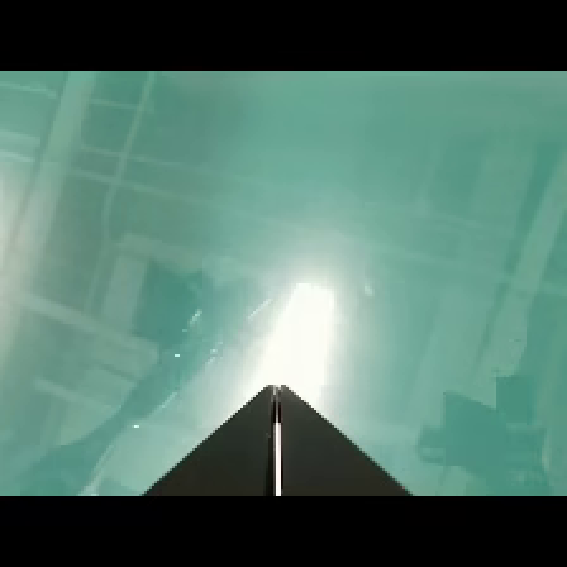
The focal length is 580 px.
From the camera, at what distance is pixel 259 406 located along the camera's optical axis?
149 mm

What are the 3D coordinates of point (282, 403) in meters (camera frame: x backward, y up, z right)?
(-0.151, -0.023, 0.009)

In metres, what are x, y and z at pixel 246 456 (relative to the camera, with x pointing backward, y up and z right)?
(-0.119, -0.029, 0.000)

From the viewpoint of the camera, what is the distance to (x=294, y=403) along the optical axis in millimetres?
150

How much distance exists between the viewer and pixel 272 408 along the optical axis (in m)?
0.148

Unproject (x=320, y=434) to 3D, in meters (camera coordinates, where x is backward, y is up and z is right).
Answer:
(-0.130, -0.027, 0.017)

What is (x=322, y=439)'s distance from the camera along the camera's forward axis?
0.415 feet

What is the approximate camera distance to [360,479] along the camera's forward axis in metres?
0.107

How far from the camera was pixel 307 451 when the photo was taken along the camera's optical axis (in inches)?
4.77

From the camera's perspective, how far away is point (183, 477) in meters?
0.110

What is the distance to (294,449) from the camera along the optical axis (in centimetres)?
12.6

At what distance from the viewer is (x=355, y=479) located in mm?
107
